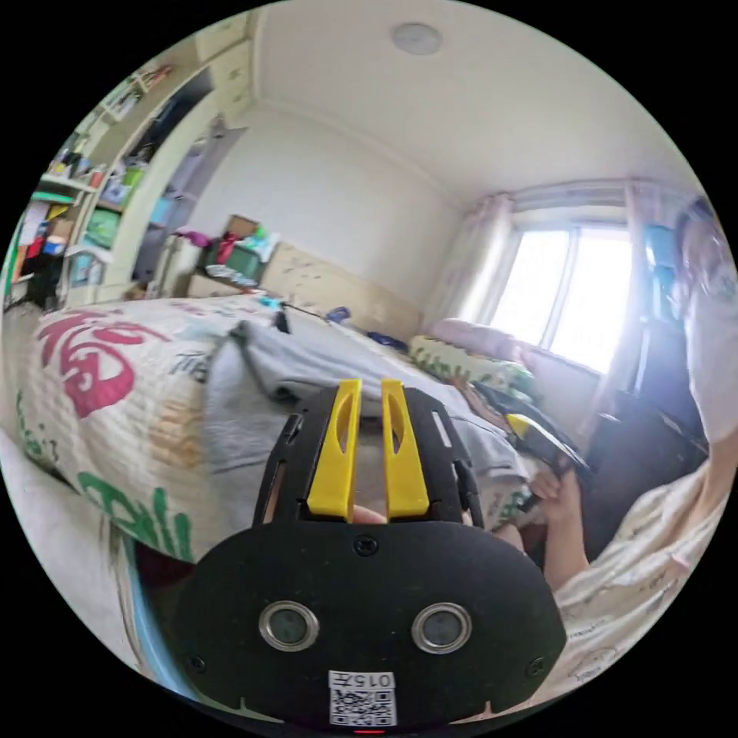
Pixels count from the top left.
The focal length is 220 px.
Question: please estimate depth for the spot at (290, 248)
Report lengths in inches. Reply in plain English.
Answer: The distance between the lens and the spot at (290, 248) is 125.5 inches.

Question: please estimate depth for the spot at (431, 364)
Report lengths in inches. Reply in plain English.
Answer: The distance between the lens and the spot at (431, 364) is 96.0 inches.

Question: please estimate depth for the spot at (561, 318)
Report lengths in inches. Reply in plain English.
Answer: The distance between the lens and the spot at (561, 318) is 88.3 inches.

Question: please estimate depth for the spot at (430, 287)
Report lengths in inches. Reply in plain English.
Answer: The distance between the lens and the spot at (430, 287) is 174.8 inches.

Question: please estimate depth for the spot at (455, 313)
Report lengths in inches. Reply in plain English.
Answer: The distance between the lens and the spot at (455, 313) is 132.4 inches.

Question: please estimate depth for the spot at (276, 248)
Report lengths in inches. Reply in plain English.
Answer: The distance between the lens and the spot at (276, 248) is 121.7 inches.

